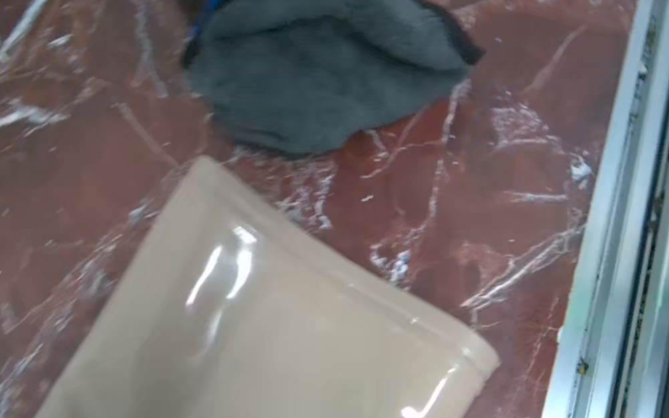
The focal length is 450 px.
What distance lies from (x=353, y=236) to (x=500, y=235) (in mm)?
76

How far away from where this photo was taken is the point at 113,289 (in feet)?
0.798

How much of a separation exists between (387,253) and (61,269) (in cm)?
18.2

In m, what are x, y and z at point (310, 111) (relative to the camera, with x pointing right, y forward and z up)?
(-0.012, 0.230, 0.044)

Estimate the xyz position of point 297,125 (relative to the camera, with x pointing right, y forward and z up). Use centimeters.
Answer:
(-1.8, 23.2, 3.8)

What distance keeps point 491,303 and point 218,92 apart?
0.171m

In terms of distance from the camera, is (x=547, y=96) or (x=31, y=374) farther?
(x=547, y=96)

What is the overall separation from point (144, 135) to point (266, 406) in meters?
0.170

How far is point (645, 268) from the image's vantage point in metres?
0.224

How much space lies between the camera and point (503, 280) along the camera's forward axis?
8.81 inches

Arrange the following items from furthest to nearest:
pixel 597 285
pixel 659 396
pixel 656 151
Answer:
pixel 656 151
pixel 597 285
pixel 659 396

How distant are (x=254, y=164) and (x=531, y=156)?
15.5 cm

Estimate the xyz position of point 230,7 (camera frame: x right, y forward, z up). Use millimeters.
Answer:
(-51, 232, 90)

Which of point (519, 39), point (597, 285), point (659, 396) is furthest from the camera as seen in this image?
point (519, 39)

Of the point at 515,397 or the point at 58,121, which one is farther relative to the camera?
the point at 58,121

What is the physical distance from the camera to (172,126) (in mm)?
282

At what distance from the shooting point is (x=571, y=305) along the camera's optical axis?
0.216 meters

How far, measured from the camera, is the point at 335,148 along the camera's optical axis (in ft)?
0.787

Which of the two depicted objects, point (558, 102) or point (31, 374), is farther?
point (558, 102)

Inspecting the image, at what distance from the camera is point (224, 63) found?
23.9cm

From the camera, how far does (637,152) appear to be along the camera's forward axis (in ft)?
0.806

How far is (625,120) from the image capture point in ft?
0.830

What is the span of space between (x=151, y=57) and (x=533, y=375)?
28.6cm
